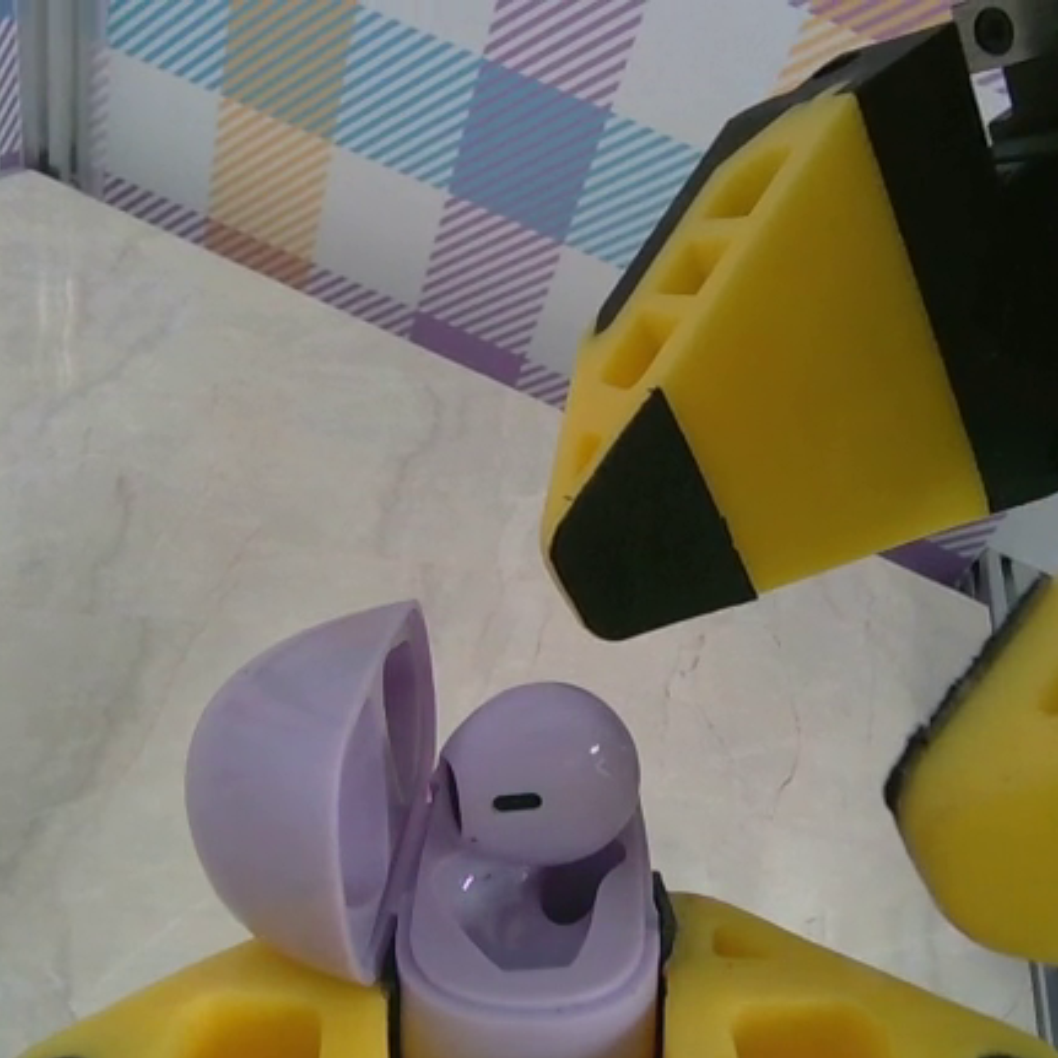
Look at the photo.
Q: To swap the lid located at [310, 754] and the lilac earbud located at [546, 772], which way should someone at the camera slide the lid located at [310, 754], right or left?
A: Right.
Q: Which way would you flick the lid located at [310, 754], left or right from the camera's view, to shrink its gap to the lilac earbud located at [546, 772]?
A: Right.
